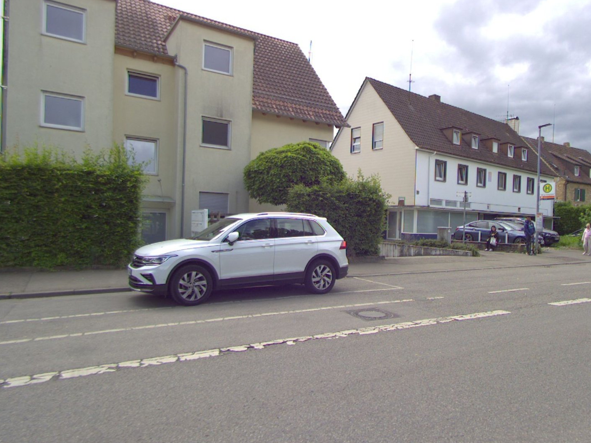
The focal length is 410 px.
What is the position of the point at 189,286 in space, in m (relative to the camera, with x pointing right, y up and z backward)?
(-1.83, -1.09, -7.31)

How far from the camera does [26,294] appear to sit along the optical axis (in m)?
7.99

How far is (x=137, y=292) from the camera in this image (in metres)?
8.31

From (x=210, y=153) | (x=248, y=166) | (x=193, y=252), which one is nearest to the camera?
(x=193, y=252)

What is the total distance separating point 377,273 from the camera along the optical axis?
11625mm

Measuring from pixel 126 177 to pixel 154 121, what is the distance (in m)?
5.92

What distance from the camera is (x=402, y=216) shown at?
2706 centimetres

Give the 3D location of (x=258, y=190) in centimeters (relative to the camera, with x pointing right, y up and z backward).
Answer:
(-129, 106, -1465)

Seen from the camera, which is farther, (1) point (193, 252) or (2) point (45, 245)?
(2) point (45, 245)

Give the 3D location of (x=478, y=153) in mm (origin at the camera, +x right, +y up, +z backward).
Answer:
(14217, 5049, -30826)

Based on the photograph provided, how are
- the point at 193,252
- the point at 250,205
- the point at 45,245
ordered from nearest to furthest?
1. the point at 193,252
2. the point at 45,245
3. the point at 250,205

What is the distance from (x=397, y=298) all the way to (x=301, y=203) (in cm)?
610

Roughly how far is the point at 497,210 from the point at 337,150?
13.7 m

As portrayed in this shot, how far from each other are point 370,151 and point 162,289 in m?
25.0

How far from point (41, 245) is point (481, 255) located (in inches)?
605

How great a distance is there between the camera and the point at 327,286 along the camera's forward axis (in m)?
8.73

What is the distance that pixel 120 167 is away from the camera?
432 inches

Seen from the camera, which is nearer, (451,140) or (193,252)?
(193,252)

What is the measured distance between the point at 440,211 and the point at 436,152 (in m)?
3.99

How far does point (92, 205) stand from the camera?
10.5m

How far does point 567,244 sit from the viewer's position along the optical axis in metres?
23.4

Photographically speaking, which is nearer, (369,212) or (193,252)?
(193,252)

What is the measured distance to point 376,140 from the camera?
30.8 meters
